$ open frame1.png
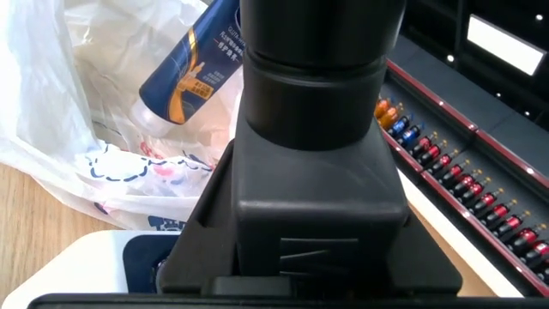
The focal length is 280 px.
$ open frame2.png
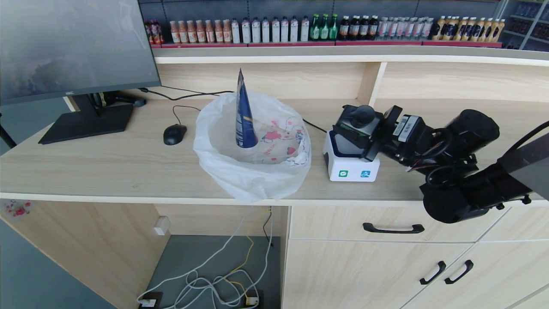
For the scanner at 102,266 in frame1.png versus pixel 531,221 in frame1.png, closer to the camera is the scanner at 102,266 in frame1.png.
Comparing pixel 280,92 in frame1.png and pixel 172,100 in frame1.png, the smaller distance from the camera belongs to pixel 280,92 in frame1.png.
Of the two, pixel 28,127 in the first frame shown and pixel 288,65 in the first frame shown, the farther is pixel 28,127 in the first frame shown.
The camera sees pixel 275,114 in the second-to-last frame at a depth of 68 mm.
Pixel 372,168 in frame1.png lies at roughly 68 mm from the camera.
